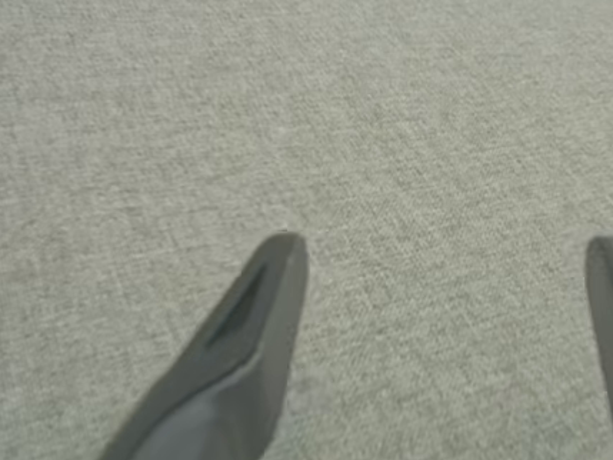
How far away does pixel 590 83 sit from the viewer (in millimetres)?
221

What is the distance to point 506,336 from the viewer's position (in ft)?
0.463

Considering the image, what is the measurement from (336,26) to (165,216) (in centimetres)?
10.0

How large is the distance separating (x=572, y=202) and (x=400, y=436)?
0.087 metres

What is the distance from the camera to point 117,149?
165 mm

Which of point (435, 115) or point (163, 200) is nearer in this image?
point (163, 200)

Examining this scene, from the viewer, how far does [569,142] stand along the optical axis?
0.194 meters

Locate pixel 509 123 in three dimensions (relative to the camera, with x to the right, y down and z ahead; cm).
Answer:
(6.0, -3.2, 19.5)

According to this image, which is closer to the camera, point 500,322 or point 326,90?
point 500,322

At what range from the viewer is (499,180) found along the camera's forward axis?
0.578 ft

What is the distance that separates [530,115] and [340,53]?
6.0cm

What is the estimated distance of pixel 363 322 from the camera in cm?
13.9

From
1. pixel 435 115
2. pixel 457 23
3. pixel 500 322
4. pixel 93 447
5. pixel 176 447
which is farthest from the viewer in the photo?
pixel 457 23

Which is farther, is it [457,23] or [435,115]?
[457,23]

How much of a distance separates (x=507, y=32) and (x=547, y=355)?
0.140 meters

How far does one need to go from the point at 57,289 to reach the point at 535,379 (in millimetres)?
93

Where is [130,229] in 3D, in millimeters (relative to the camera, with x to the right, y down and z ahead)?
(-34, 0, 148)

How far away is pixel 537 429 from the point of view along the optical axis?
0.127 m

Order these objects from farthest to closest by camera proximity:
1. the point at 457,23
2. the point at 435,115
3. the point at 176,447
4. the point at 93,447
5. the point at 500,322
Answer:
the point at 457,23 → the point at 435,115 → the point at 500,322 → the point at 93,447 → the point at 176,447

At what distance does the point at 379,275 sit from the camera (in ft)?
0.486

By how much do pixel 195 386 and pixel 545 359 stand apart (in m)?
0.087

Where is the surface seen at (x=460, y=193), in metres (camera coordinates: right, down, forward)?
(0.039, -0.010, 0.171)

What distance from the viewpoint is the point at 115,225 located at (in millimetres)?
149
